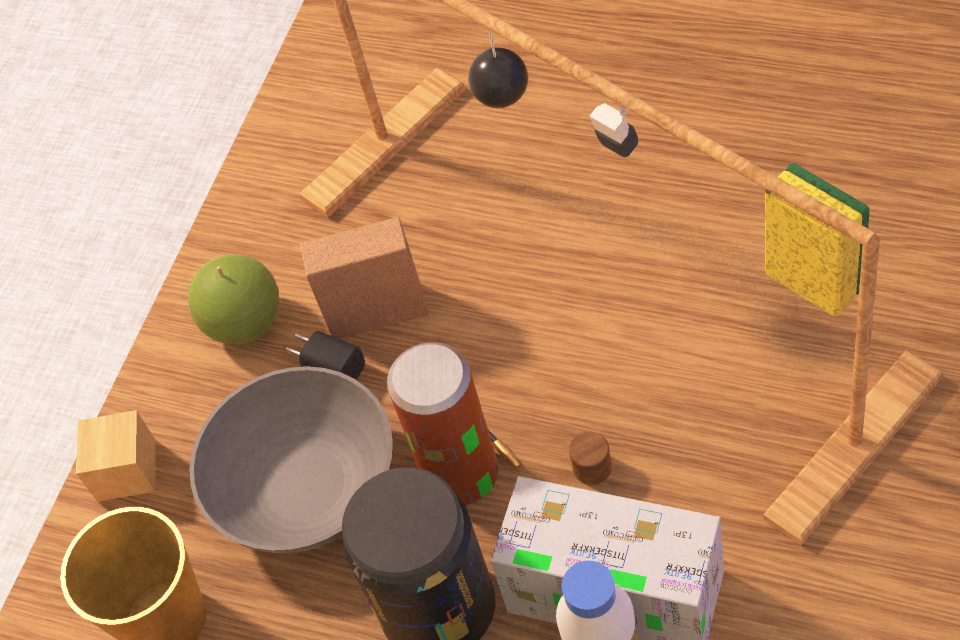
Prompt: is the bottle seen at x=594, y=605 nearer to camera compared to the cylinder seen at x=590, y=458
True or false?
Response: true

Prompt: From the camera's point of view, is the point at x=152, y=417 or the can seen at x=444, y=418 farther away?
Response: the point at x=152, y=417

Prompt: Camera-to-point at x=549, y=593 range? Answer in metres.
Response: 1.022 m

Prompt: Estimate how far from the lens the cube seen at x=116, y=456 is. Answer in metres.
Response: 1.134 m

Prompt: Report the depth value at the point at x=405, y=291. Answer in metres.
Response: 1.181 m

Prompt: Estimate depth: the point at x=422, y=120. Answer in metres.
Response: 1.304 m

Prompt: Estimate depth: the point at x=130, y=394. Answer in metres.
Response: 1.214 m

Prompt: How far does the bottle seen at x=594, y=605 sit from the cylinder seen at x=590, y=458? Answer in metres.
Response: 0.190 m

